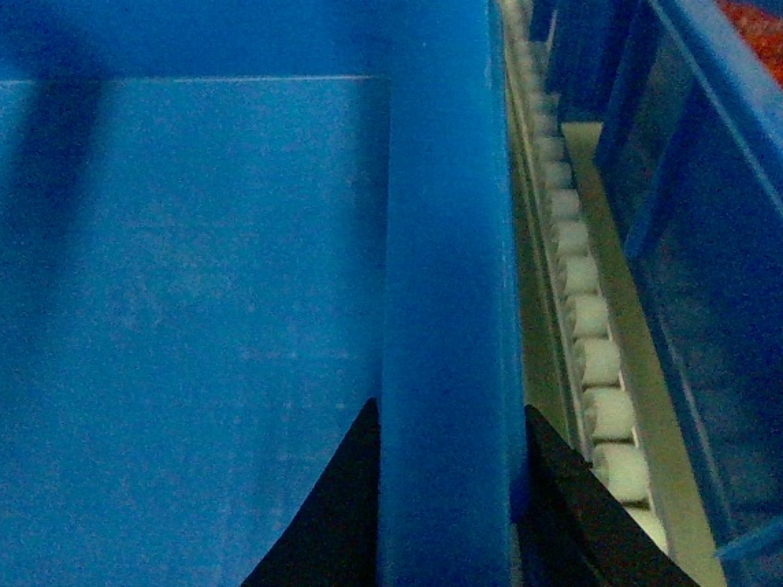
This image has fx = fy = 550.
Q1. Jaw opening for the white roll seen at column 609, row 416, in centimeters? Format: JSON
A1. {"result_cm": 3.0}

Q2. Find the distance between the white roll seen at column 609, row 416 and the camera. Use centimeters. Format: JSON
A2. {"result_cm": 31.8}

